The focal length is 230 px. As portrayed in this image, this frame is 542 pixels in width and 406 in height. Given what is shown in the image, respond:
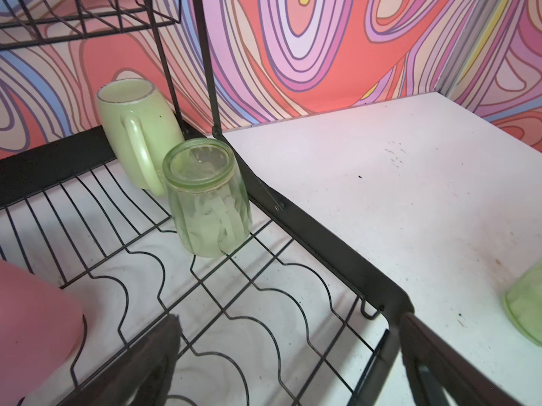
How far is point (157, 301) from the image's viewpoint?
0.735 feet

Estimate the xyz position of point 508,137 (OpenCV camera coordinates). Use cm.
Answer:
(51.1, -13.2, 44.2)

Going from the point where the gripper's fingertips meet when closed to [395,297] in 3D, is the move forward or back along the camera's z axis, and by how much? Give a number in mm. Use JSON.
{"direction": "forward", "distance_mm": 93}

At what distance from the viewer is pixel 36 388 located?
18.5 cm

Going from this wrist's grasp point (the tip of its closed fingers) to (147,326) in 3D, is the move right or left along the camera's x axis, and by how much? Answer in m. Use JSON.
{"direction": "left", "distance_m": 0.114}

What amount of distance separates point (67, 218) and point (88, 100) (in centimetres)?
19.3

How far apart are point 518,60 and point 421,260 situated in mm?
542

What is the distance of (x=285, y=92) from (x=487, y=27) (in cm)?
51.0

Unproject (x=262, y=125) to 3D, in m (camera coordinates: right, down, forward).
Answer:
(-0.017, -0.157, 0.490)

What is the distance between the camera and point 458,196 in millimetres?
338

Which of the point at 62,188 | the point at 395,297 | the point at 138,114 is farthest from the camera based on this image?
the point at 62,188

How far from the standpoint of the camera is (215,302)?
0.221 metres

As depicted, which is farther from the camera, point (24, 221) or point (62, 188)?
point (62, 188)

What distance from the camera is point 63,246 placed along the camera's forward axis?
26.2 centimetres

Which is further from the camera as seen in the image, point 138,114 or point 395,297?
point 138,114

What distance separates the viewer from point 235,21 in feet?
1.216

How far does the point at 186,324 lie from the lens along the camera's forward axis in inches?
8.33

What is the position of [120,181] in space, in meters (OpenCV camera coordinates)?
(-0.202, -0.028, 0.326)

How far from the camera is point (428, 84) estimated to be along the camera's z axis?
59.2 cm

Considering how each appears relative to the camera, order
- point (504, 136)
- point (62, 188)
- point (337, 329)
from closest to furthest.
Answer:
point (337, 329)
point (62, 188)
point (504, 136)

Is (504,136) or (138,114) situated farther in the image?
(504,136)

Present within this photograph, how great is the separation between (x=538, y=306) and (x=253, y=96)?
1.601 ft

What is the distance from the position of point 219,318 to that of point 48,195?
0.894 ft

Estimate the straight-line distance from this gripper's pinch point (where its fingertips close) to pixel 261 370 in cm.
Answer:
12.6

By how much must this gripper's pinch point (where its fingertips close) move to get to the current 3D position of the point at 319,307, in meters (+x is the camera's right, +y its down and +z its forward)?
(0.041, 0.046, 0.127)

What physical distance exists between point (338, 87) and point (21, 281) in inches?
21.82

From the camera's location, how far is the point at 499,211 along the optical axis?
31.8 centimetres
